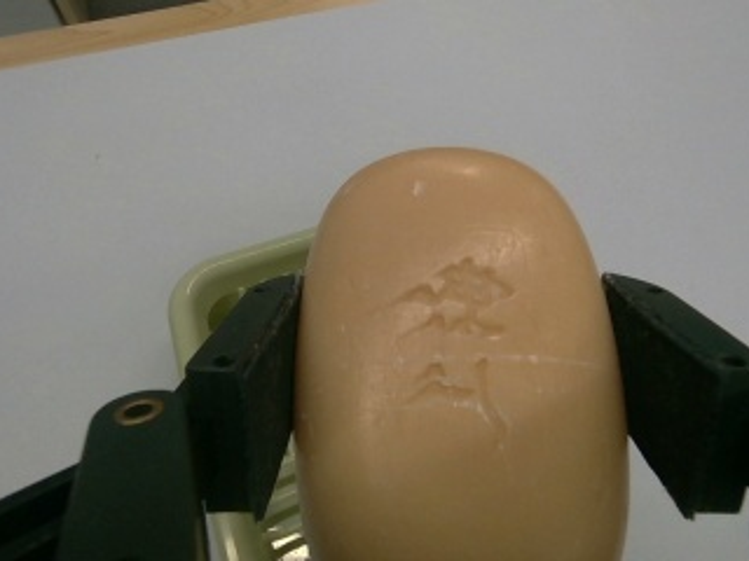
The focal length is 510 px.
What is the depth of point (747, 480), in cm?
6.8
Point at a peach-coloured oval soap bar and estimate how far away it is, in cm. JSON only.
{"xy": [462, 417], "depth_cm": 7.2}
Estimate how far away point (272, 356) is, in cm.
7.6
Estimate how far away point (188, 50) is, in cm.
30.4
